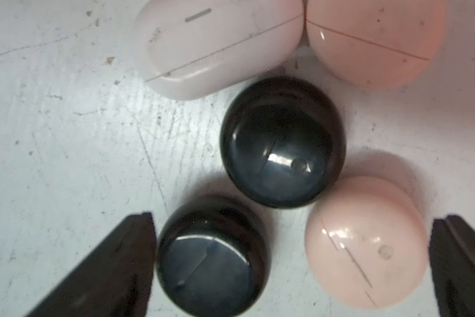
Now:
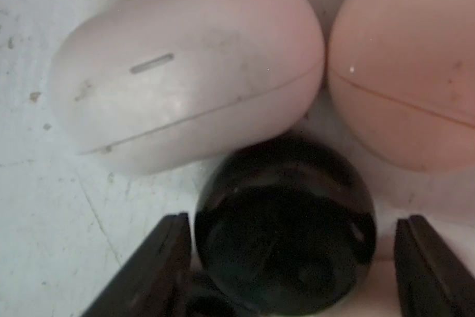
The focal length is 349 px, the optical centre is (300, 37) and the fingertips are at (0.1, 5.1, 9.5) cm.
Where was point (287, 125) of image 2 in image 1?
[280, 59]
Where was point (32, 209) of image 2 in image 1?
[100, 149]
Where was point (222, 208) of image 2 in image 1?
[237, 121]
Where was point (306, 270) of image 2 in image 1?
[297, 163]
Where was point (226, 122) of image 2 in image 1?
[242, 53]
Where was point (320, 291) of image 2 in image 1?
[308, 180]
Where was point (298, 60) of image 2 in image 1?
[286, 11]
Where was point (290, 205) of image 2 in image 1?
[284, 114]
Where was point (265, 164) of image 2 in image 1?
[266, 90]
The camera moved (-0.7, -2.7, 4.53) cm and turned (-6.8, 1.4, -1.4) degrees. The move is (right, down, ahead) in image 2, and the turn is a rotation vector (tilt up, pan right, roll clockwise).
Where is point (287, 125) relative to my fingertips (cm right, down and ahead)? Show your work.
Same point in image 1: (280, 59)
Lens distortion: small
Without the rotation = (280, 59) rotated by (6.8, -1.4, 1.4) degrees = (271, 17)
Disparity in y = 17 - 125 = -108 px
Pixels from centre = 17 - 37 = -20 px
Depth = (focal length * move down - pixels from centre * move ahead) / disparity = (349 * (-2.7) - (-20) * 4.53) / (-108) = (-942.3 - (-90.6)) / (-108) = -851.7 / (-108) = 7.9 cm
Right of the camera ~ -0.3 cm
Down from the camera ~ 1.8 cm
Offset = (right, down, depth) - fingertips = (-0.3, 1.8, 7.9) - (0.1, 5.1, 9.5) = (-0.4, -3.3, -1.6) cm
Would the fingertips close on that exact spot? no
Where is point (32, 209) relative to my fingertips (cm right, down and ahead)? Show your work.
Same point in image 1: (100, 149)
Lens distortion: small
Without the rotation = (100, 149) rotated by (6.8, -1.4, 1.4) degrees = (92, 101)
Disparity in y = 101 - 209 = -108 px
Pixels from centre = 101 - 37 = 64 px
Depth = (focal length * move down - pixels from centre * move ahead) / disparity = (349 * (-2.7) - 64 * 4.53) / (-108) = (-942.3 - 289.92) / (-108) = -1232.22 / (-108) = 11.4 cm
Right of the camera ~ -8.7 cm
Down from the camera ~ 5.3 cm
Offset = (right, down, depth) - fingertips = (-8.7, 5.3, 11.4) - (0.1, 5.1, 9.5) = (-8.8, 0.2, 1.9) cm
Would the fingertips close on that exact spot? no
